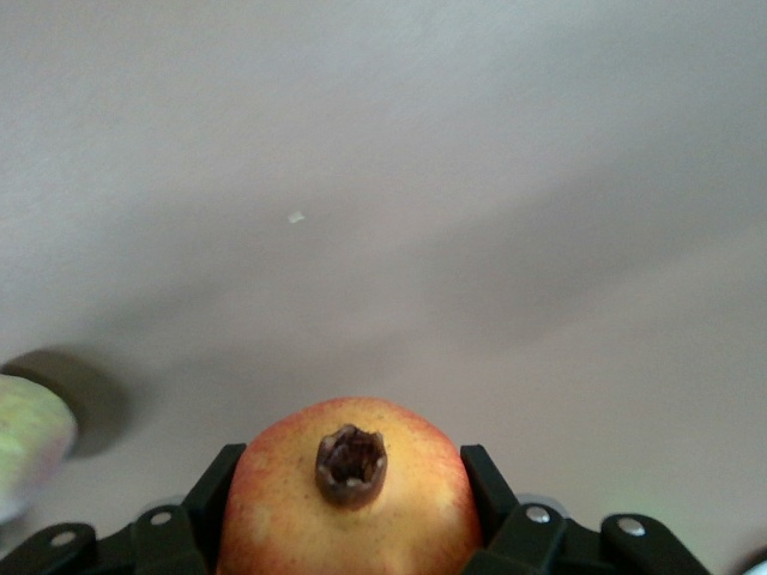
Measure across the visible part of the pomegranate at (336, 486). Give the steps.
Physical span ≈ 6.5 cm
Edge pixels: (230, 486), (469, 486)
Span in the image = 469 − 230 = 239 px
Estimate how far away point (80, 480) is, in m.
0.30
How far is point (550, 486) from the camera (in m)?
0.36
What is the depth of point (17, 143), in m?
0.23
